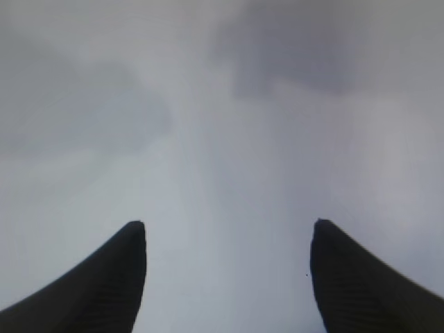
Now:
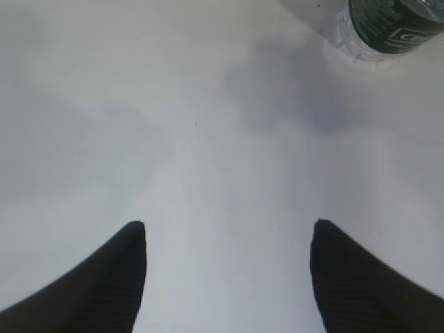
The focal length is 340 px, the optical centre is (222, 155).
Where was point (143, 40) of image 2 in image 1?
out of view
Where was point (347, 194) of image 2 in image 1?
[343, 117]
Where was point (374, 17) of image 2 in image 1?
out of view
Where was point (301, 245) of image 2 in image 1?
[291, 170]
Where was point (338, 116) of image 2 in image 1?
[340, 29]
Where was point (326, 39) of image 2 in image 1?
out of view
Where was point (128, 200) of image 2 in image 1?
[107, 122]
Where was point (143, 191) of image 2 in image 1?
[123, 113]
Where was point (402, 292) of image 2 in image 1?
on the gripper
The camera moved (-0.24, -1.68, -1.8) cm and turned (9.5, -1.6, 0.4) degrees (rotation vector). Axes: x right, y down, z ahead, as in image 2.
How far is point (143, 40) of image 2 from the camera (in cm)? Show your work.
Match in image 1: out of view, so can't triangulate
Depth ≈ 26.0 cm
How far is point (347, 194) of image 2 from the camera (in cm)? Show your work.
Match in image 1: (343, 117)
Lens distortion: small
Without the rotation = (343, 117) rotated by (-9.5, 1.6, -0.4) degrees = (353, 173)
Shift in y = 173 - 194 = -21 px
Pixels from centre = 173 - 155 = 18 px
Depth = (focal length · move down - pixels from centre · move ahead) / shift = (340 · (-1.68) - 18 · (-1.8)) / (-21) = (-571.2 - (-32.4)) / (-21) = -538.8 / (-21) = 25.7 cm
